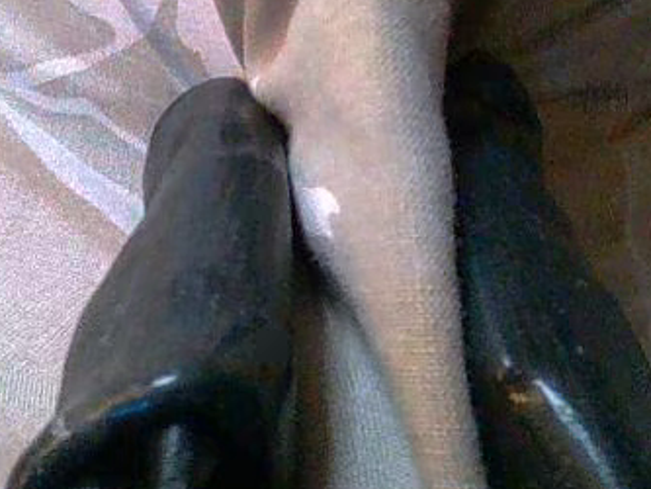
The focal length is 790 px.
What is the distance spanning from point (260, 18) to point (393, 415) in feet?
0.137

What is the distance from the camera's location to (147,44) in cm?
9.6

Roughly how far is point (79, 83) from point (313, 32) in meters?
0.041

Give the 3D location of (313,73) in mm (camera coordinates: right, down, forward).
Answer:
(-1, -15, 67)

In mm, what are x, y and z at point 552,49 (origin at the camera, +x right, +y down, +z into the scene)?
(28, -24, 95)

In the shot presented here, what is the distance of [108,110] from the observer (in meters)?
0.094

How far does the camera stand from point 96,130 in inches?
3.68

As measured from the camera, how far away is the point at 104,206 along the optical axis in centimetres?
9.0

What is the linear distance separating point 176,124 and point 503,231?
34 mm

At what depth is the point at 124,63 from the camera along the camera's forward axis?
96 mm

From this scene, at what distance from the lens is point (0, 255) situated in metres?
0.090

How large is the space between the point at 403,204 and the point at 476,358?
1.3cm

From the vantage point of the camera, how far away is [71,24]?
97 millimetres

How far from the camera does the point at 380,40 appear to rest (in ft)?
0.205

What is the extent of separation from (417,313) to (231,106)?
0.028 m

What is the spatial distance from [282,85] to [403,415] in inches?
1.26

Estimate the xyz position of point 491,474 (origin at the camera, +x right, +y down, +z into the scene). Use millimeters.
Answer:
(12, 16, 57)

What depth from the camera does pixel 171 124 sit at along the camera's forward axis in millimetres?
77
